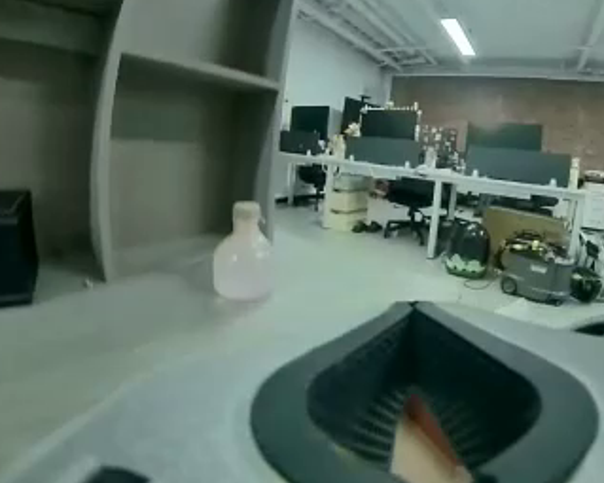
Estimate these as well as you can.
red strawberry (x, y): Not found.
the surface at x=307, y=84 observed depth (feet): 11.9
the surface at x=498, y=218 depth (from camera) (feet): 6.2
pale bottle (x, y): x=241, y=254
